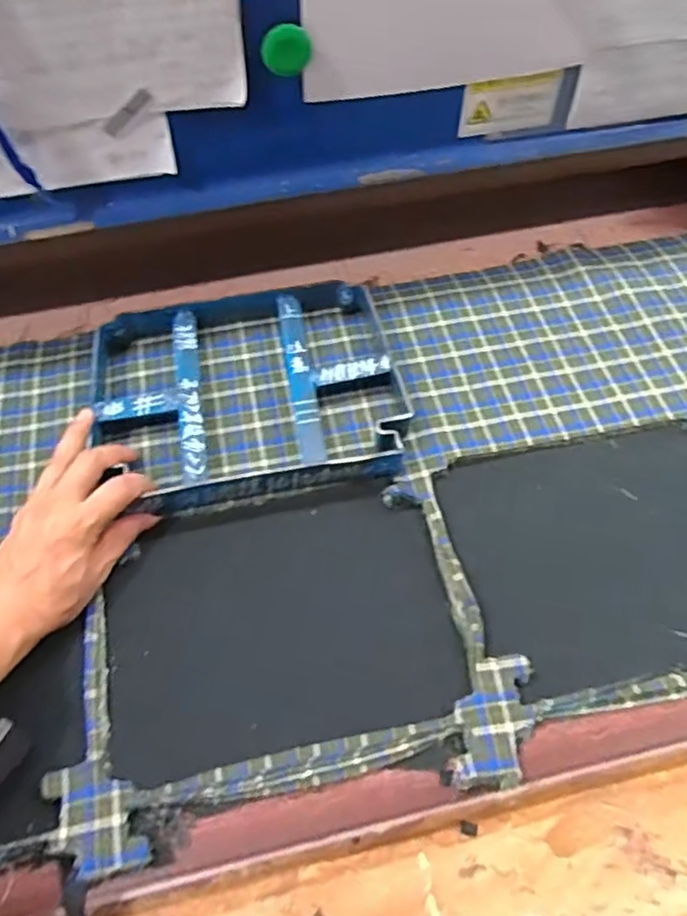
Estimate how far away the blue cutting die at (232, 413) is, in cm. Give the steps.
Endpoints: (92, 429), (403, 379)
Real span ≈ 27.7 cm
Apparent span = √((403 − 92)² + (429 − 379)²) = 315 px
Focal length ≈ 660 px
Depth = focal length × real span ÷ apparent span = 660 × 27.7 ÷ 315 = 58.0 cm
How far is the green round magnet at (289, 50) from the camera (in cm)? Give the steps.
Endpoints: (286, 22), (286, 77)
Real span ≈ 4.4 cm
Apparent span = 77 − 22 = 55 px
Depth = focal length × real span ÷ apparent span = 660 × 4.4 ÷ 55 = 52.8 cm
